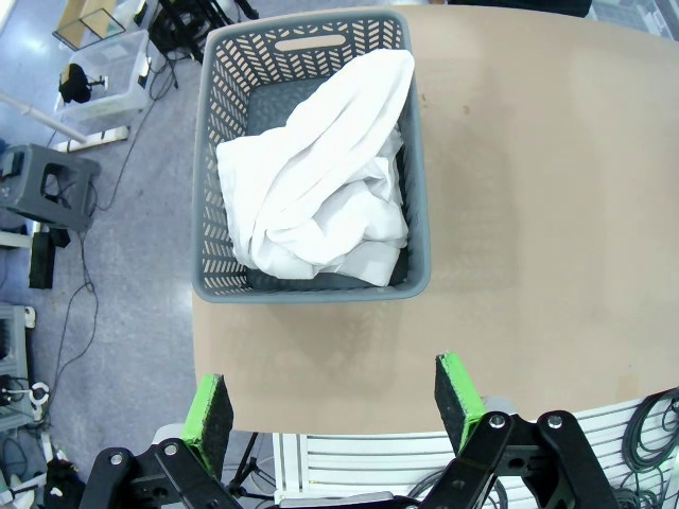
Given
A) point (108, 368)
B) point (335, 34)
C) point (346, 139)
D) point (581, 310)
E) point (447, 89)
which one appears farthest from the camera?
point (108, 368)

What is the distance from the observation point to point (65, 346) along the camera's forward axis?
1485 mm

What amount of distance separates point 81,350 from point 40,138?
128.0 centimetres

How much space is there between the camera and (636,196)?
1.380ft

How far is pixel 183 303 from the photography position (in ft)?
4.627

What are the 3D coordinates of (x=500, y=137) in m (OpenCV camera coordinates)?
(0.211, -0.156, 0.452)

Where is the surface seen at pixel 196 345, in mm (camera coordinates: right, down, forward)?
(-189, 118, 480)

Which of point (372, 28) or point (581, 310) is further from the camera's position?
point (581, 310)

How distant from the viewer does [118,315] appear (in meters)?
1.450

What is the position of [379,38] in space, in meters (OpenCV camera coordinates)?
(0.047, -0.251, 0.390)

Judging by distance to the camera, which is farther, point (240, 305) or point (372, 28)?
point (240, 305)

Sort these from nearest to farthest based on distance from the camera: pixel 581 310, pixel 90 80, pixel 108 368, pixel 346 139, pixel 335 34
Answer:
pixel 346 139
pixel 335 34
pixel 581 310
pixel 108 368
pixel 90 80

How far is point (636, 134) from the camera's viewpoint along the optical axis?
1.395ft

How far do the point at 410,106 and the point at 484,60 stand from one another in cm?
21.6

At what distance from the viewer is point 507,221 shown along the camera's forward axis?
444 millimetres

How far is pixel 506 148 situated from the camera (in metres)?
0.450

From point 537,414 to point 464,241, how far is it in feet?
0.810

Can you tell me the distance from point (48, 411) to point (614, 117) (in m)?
2.422

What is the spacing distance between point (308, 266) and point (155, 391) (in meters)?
1.369

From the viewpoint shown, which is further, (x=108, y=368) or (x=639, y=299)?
(x=108, y=368)

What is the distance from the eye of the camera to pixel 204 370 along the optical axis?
477 mm

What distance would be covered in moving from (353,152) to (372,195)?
47 mm

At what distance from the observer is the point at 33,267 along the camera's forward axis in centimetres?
148.6
